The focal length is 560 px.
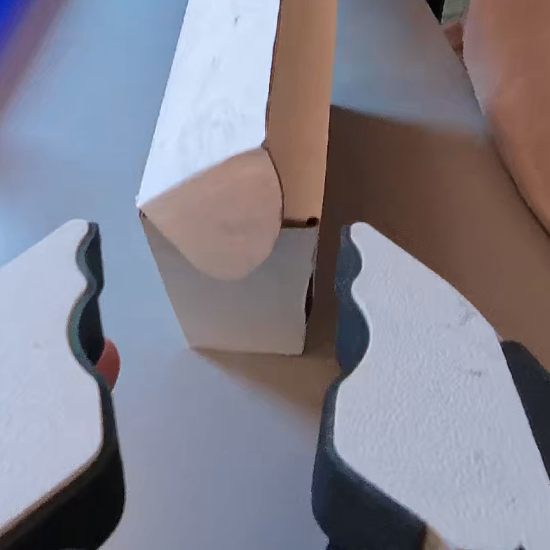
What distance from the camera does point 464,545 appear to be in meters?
0.065

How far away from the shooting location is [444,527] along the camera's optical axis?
0.067m

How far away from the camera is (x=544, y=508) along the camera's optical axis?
2.77 inches

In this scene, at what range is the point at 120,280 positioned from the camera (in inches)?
10.68

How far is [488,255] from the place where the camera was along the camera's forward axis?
0.924 feet

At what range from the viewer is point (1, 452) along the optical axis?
69 mm

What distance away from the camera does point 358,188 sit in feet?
0.981

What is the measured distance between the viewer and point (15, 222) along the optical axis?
286 millimetres

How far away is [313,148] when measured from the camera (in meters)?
0.170

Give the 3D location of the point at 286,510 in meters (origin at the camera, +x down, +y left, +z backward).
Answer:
(0.092, -0.003, -0.225)

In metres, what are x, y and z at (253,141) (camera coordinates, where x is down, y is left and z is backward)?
(-0.033, 0.006, -0.140)
